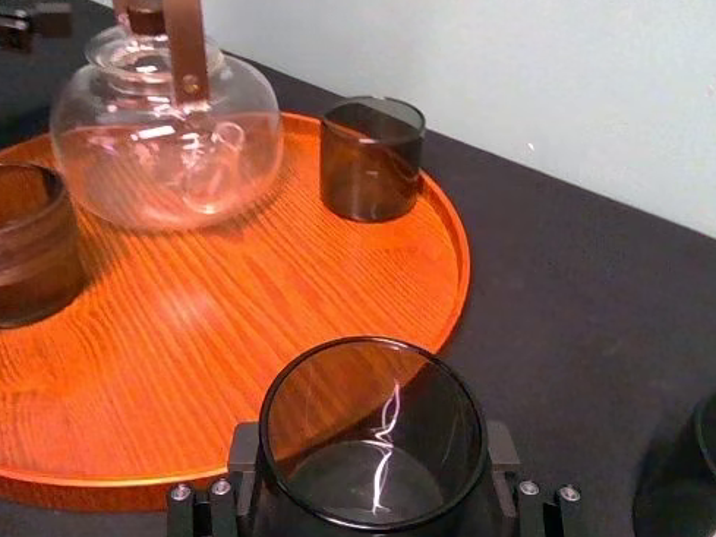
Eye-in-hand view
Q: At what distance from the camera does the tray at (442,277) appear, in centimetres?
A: Roughly 33.3 centimetres.
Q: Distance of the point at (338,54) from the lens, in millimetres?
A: Roughly 544 millimetres.
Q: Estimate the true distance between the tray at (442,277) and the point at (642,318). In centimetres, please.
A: Roughly 11.1 centimetres.
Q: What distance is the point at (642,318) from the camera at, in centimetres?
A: Roughly 31.8 centimetres.
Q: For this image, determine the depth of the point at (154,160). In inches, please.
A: Roughly 12.5 inches.
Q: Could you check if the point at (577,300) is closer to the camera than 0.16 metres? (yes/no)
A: No.
